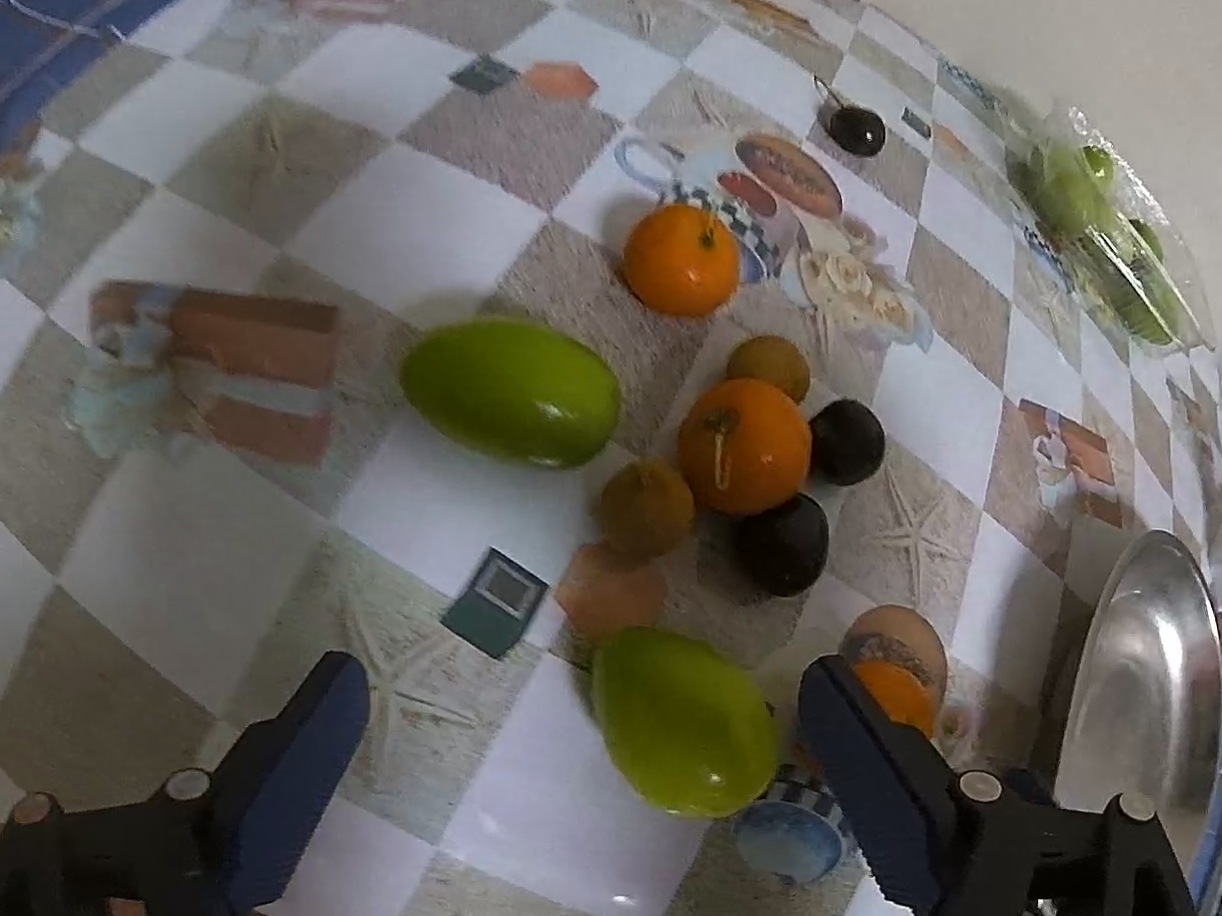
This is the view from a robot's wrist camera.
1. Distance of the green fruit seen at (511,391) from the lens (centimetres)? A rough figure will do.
It's 14 cm away.
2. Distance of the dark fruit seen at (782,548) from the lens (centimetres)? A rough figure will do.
It's 16 cm away.
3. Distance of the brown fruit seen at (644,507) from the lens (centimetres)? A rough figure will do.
It's 15 cm away.
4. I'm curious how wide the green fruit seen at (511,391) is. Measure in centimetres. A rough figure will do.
Something like 3 cm.
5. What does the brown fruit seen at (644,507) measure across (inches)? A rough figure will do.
The brown fruit seen at (644,507): about 1 in.
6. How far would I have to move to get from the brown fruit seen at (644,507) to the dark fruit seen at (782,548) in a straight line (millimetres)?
It comes to 41 mm.
